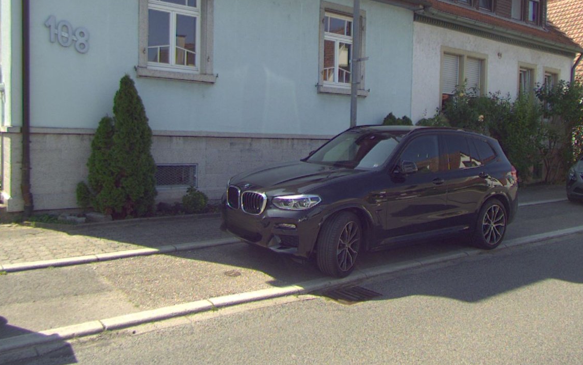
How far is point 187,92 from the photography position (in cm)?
915

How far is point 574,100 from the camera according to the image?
1570 cm

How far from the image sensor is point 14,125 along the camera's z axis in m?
7.40

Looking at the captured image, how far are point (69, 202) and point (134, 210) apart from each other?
1.02 meters

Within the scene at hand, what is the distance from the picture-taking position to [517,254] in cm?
701

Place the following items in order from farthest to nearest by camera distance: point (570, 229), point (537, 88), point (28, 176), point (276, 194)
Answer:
point (537, 88)
point (570, 229)
point (28, 176)
point (276, 194)

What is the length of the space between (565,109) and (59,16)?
1419cm

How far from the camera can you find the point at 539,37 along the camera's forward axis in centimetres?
1615

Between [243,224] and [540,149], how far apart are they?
44.3 feet

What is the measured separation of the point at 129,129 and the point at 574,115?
1455 cm

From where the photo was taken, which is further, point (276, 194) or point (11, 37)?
point (11, 37)

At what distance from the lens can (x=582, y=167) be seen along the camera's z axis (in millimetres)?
12155

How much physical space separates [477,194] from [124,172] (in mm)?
5259

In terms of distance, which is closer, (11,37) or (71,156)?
(11,37)

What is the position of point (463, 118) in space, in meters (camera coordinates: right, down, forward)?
(4.59, -1.67, 13.63)

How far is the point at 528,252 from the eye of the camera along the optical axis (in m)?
7.11

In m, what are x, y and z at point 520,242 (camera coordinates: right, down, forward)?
(3.43, 0.86, 7.79)

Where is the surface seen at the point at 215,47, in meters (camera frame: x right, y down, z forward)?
(-1.45, -2.45, 9.41)

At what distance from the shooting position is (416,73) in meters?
13.2

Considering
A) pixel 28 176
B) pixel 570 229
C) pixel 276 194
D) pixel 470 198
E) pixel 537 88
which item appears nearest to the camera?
pixel 276 194

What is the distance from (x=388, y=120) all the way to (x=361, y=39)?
76.7 inches

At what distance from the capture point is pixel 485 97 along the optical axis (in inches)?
549
